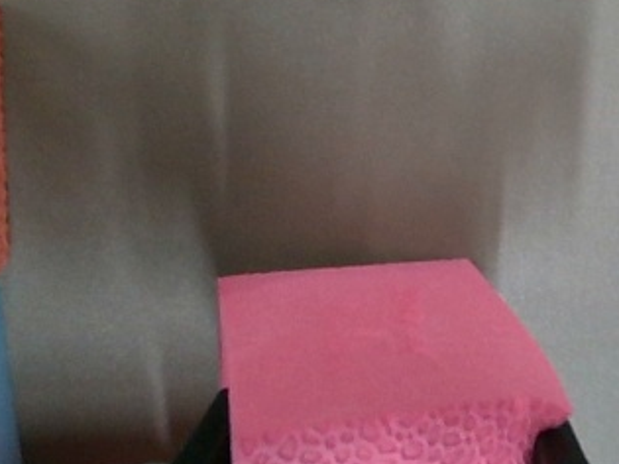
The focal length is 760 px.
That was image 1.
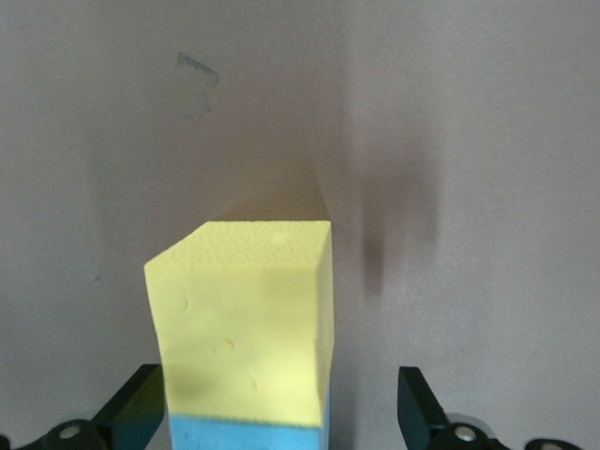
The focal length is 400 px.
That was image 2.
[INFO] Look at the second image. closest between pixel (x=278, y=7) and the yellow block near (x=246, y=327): the yellow block near (x=246, y=327)
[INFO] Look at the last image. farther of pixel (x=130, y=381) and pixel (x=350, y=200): pixel (x=350, y=200)
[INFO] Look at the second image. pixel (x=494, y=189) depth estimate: 0.168 metres
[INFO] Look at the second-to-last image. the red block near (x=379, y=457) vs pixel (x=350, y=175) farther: pixel (x=350, y=175)
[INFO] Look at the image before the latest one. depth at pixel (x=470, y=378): 0.134 metres
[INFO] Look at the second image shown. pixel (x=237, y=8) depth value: 0.165 metres
